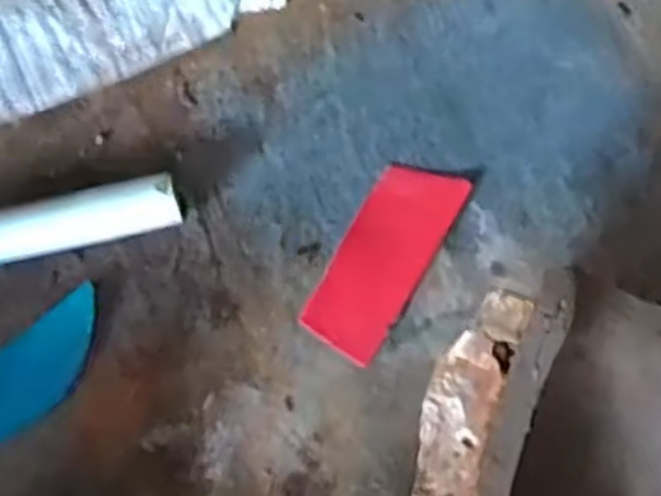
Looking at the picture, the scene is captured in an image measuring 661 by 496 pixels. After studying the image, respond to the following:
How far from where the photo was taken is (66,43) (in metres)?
0.483

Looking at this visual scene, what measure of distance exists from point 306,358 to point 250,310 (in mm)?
38

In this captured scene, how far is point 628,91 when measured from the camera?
49.2cm

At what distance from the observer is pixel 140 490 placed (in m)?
0.433

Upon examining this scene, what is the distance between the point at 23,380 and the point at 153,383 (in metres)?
0.064

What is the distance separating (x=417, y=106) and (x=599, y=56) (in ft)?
0.345

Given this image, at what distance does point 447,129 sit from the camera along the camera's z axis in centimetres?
48.5

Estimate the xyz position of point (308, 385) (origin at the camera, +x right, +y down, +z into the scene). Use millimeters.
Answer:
(-11, 68, 451)

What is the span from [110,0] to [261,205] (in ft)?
0.486

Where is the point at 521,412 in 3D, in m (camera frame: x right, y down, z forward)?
(0.076, 0.065, 0.371)

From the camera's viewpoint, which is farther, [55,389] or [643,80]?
[643,80]

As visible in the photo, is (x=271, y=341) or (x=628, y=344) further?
(x=271, y=341)

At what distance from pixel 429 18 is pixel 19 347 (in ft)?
0.931

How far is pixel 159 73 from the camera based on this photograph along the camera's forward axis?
0.488m

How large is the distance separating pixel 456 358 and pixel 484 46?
20.3 centimetres

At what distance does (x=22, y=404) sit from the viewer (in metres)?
0.436

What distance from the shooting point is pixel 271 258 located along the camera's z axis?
467 millimetres

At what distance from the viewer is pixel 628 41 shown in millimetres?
499

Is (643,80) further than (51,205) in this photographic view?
Yes

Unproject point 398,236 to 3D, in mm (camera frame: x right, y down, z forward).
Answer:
(35, -6, 469)

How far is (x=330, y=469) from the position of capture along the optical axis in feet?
1.453
